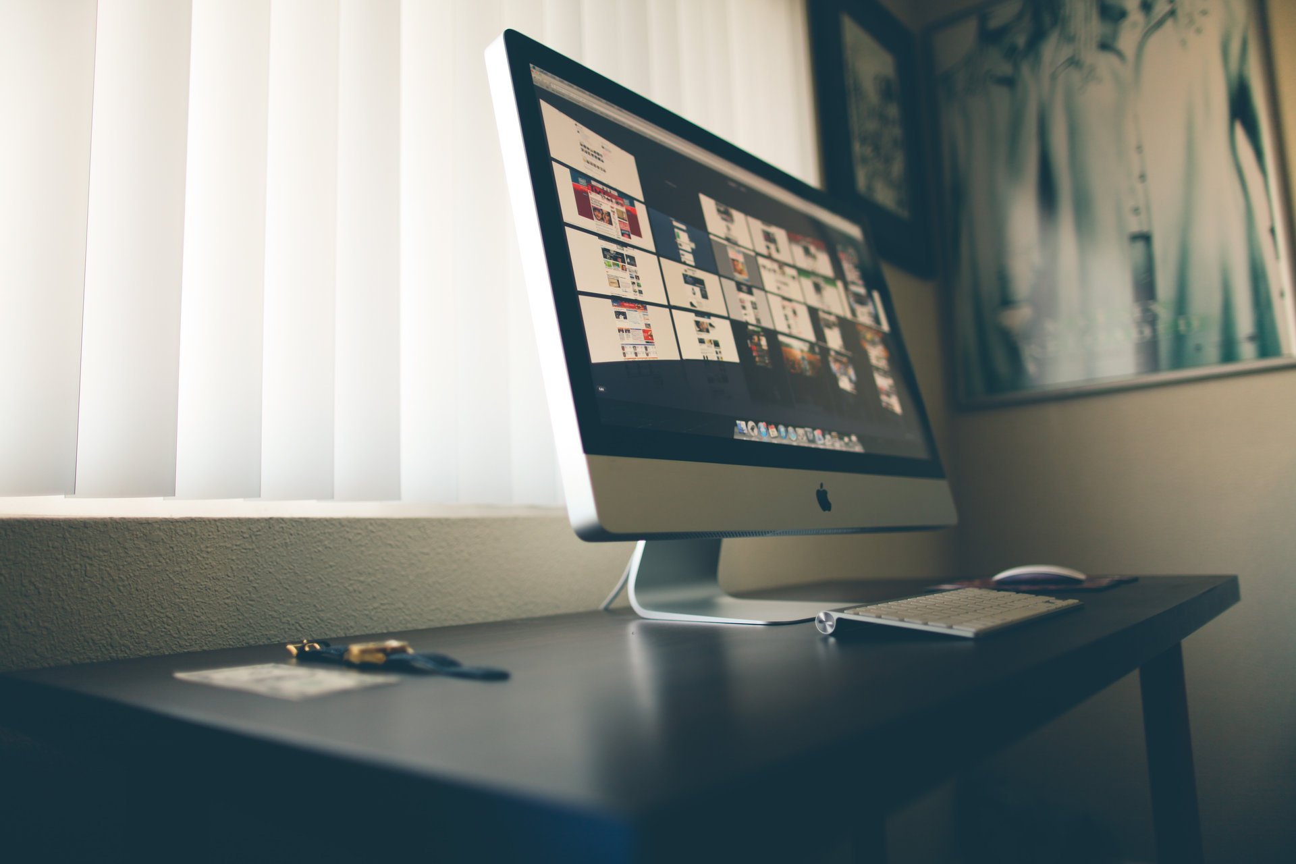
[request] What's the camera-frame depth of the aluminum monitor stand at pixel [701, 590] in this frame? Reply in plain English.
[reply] In camera coordinates, the aluminum monitor stand at pixel [701, 590] has a depth of 1012mm.
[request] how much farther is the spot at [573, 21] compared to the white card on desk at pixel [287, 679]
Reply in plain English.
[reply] The offset in depth of the spot at [573, 21] relative to the white card on desk at pixel [287, 679] is 662mm.
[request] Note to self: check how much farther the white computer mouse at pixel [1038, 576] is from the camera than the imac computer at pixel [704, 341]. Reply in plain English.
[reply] The range offset of the white computer mouse at pixel [1038, 576] beyond the imac computer at pixel [704, 341] is 210mm.
